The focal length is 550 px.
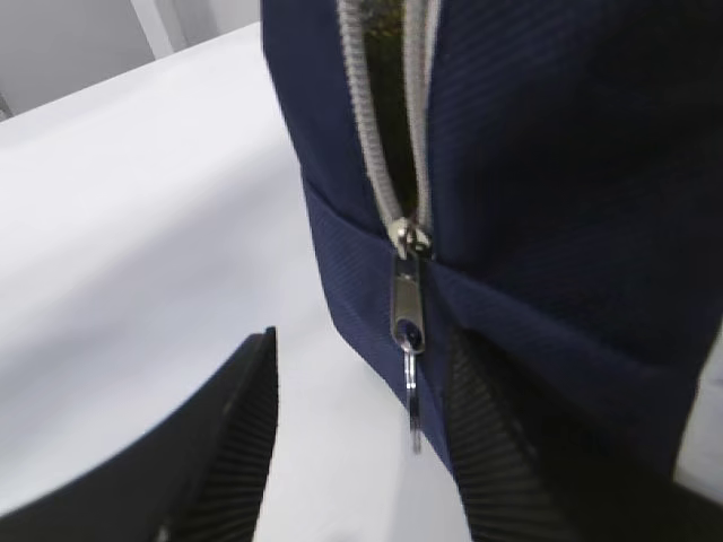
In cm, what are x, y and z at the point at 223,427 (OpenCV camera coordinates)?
(-2.1, 2.6, 8.2)

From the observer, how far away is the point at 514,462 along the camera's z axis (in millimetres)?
76

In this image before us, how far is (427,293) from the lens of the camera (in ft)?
0.379

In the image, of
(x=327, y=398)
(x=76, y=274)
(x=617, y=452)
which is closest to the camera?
(x=617, y=452)

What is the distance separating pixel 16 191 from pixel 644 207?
453mm

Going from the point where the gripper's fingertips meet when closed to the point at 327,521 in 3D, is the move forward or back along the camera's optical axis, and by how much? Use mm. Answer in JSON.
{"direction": "forward", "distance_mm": 56}

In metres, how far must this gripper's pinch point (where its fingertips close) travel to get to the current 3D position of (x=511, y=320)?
0.036

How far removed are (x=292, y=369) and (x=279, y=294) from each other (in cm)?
4.9

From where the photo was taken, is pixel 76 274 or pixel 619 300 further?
pixel 76 274

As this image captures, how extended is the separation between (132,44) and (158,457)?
104.6 cm

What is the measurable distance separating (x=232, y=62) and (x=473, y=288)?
541 mm

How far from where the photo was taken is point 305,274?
0.895 ft

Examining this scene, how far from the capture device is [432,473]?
182mm

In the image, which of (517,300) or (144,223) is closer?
(517,300)

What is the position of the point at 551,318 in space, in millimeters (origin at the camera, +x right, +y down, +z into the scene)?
(34, 12, 100)

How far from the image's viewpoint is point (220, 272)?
0.288 metres

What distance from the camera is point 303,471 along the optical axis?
191 millimetres

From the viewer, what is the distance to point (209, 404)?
87mm

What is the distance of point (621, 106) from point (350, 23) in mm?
42

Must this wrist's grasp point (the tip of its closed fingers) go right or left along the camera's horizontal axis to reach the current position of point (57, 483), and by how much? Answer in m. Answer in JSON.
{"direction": "left", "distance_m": 0.110}

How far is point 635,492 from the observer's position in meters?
0.065

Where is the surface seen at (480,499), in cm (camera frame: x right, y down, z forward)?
(2.0, 4.3, 9.7)

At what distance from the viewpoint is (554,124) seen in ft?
0.248

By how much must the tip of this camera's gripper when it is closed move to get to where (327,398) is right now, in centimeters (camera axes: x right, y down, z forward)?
(-1.3, 3.1, 9.1)

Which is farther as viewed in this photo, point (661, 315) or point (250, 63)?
point (250, 63)

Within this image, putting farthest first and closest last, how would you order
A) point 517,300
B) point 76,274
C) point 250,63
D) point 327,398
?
1. point 250,63
2. point 76,274
3. point 327,398
4. point 517,300

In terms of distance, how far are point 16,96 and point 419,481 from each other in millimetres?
887
